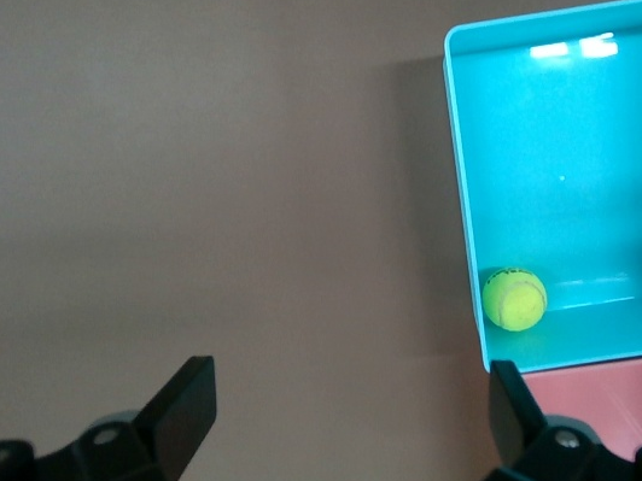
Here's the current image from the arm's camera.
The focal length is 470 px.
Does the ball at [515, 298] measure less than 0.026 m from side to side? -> No
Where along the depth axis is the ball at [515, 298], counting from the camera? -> 471 mm
